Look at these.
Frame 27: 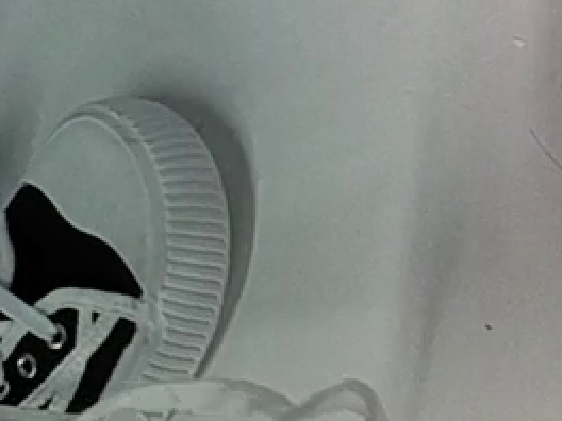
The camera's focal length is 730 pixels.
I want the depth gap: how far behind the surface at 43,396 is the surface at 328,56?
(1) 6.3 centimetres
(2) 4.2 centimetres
2

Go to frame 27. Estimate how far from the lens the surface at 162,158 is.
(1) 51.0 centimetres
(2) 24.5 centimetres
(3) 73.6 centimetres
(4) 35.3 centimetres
2

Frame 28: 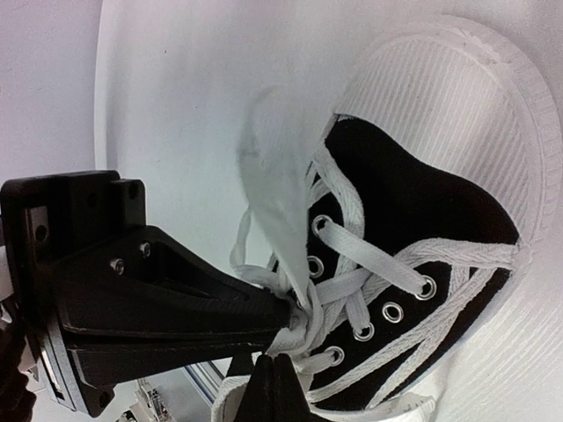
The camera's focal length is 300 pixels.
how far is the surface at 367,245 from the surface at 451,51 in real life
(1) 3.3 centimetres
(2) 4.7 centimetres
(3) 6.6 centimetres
3

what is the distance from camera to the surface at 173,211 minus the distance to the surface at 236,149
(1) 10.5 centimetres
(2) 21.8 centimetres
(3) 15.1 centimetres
1

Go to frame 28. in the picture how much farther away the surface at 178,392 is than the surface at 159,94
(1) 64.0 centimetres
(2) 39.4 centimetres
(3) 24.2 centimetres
3

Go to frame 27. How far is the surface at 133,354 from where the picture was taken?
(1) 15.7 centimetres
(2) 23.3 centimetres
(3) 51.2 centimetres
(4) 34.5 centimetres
2

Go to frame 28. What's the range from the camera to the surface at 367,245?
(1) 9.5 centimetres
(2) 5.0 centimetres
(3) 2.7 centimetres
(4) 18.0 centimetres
1

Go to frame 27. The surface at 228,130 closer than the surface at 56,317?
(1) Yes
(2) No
2

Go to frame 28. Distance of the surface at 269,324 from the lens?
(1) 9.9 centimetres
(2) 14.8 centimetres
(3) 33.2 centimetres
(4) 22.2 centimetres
1

